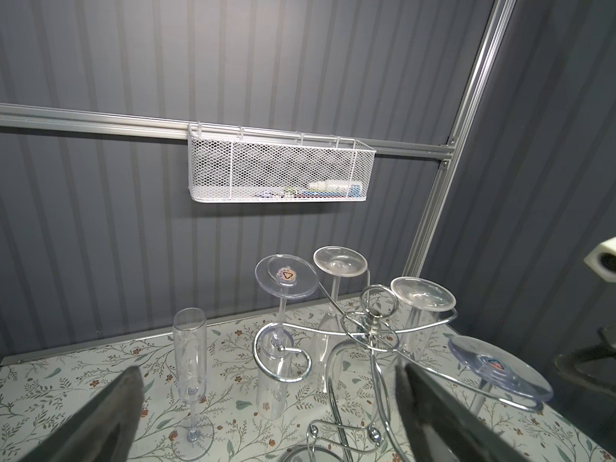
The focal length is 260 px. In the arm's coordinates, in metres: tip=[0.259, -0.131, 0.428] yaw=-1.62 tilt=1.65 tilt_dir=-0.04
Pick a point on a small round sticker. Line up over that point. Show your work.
Small round sticker: pixel (287, 275)
Spot straight below the gripper: below the image
Offset right in the image ≈ 0.027 m
Offset up in the image ≈ 0.183 m
Image right, in the arm's axes = (cos(yaw), sin(yaw)) = (cos(-1.62), sin(-1.62)) = (-0.049, -0.999)
Image up, in the arm's axes = (-sin(yaw), cos(yaw)) = (0.999, -0.049)
Move = offset right · image right + offset up · image up = 0.027 · (-0.049, -0.999) + 0.183 · (0.999, -0.049) = (0.181, -0.036) m
Target = tip + move = (0.259, -0.131) + (0.181, -0.036) = (0.440, -0.167) m
Distance to move = √(0.181² + (-0.036)²) = 0.185 m
Lined up before the move (within 0.02 m)? 0.185 ≥ 0.02, so no
